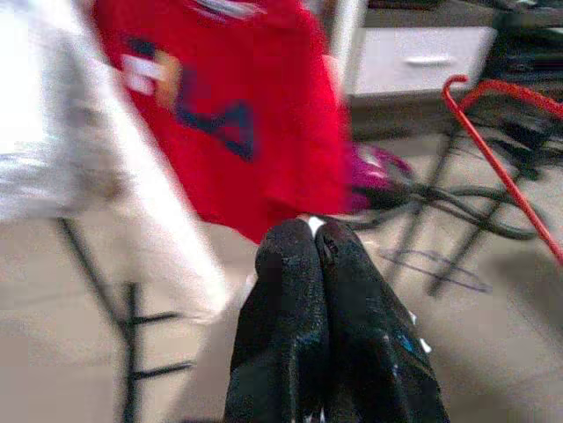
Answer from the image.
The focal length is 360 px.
The spot at pixel (355, 278) sits 69 mm from the camera.
The distance of the spot at pixel (355, 278) from the spot at pixel (261, 135) is about 394 mm.
The range from the camera to the spot at pixel (133, 171) is 362 mm.
Of the two, the spot at pixel (261, 135) and the spot at pixel (84, 374), the farther is the spot at pixel (84, 374).
The range from the camera to the spot at pixel (60, 200) is 417 mm.
The direct distance between the spot at pixel (133, 171) and the spot at pixel (410, 328) works out to 351 mm.
